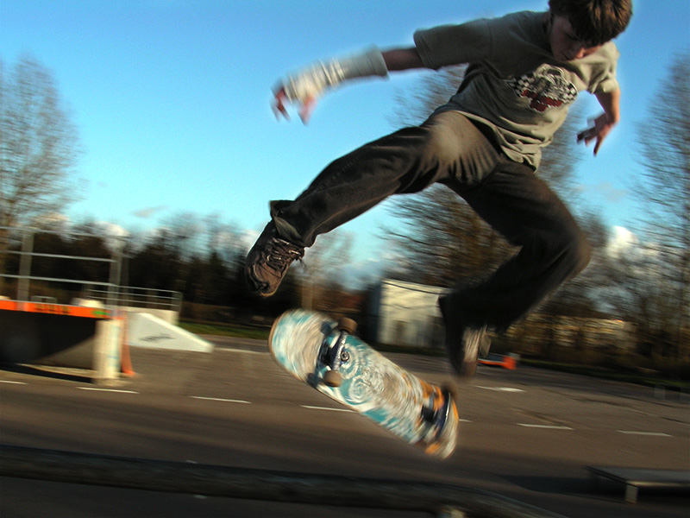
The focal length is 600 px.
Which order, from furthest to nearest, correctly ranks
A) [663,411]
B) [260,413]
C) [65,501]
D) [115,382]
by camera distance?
1. [663,411]
2. [115,382]
3. [260,413]
4. [65,501]

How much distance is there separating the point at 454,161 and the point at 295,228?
59 cm

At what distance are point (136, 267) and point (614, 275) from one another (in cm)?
1775

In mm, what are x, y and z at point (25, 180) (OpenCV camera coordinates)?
(-8197, -2002, 15320)

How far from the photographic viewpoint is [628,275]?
736 inches

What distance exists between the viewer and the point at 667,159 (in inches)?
666

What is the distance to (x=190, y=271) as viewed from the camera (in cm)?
2644

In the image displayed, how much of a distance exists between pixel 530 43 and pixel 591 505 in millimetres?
4804

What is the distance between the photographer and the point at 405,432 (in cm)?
277

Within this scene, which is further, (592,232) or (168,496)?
(592,232)

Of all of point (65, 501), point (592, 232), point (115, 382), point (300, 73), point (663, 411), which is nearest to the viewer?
point (300, 73)

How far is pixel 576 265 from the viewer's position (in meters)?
2.25

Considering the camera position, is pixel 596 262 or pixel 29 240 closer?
pixel 29 240

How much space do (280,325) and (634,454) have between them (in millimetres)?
7351

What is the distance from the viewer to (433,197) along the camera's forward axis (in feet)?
52.0

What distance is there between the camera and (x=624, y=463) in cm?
752

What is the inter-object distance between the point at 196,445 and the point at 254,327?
23.1 meters

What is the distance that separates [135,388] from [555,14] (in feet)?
29.9

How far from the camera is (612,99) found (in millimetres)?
2422

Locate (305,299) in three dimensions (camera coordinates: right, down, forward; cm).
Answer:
(-106, 108, 1608)

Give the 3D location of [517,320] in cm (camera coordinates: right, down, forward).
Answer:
(71, 26, 247)

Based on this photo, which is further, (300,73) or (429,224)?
(429,224)

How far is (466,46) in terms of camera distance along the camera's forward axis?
2014 mm
